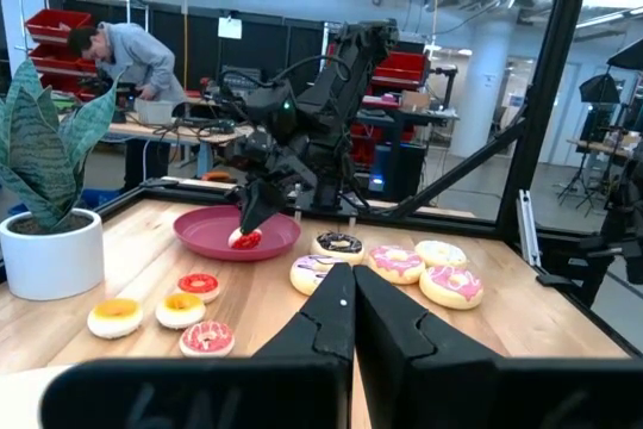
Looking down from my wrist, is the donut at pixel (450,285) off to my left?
no

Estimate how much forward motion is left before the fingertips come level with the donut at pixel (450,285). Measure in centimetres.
33.9 cm ahead.

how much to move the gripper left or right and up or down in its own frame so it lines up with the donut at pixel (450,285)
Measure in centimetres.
Go 15.9 cm right and 19.4 cm down.

